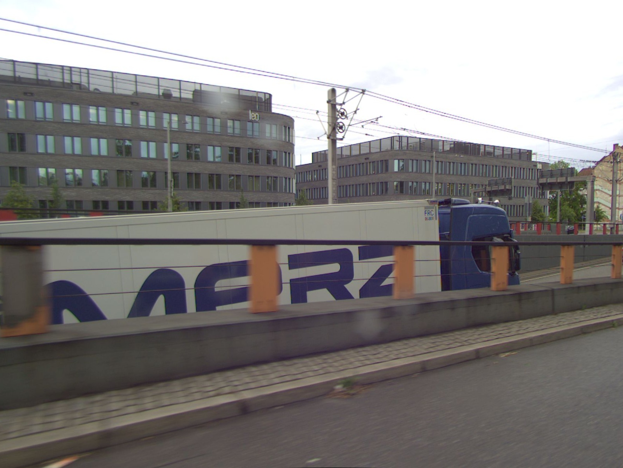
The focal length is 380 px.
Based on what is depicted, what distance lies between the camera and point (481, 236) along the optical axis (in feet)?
27.6

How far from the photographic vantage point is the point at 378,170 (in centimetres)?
6684

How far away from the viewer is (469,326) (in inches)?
215

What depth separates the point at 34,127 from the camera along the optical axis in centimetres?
4632

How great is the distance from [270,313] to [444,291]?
4.77 m

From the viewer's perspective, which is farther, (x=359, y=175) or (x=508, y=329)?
(x=359, y=175)

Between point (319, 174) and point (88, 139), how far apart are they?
1676 inches

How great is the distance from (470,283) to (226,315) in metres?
5.31

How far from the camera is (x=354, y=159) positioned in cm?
7130

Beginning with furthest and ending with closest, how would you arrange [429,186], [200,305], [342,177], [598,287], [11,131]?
[342,177], [429,186], [11,131], [598,287], [200,305]

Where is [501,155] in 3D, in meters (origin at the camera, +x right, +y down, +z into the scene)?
(37.45, -14.90, 73.30)

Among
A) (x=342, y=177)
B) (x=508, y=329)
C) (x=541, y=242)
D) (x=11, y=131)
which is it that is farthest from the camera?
(x=342, y=177)

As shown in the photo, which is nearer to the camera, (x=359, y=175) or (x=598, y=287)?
(x=598, y=287)

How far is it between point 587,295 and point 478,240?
2280mm

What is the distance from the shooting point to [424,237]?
7400 millimetres

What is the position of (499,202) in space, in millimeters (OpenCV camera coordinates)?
(30543, -4830, 60265)

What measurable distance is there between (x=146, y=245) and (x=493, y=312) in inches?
199

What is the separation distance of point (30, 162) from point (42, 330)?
53388 millimetres

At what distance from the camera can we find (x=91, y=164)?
48.1 meters

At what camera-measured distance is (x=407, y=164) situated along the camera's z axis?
65.1m

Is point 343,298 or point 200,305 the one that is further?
point 343,298

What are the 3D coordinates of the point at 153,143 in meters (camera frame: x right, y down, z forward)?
(-19.92, -11.04, 50.22)

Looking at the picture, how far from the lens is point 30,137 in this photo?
1824 inches
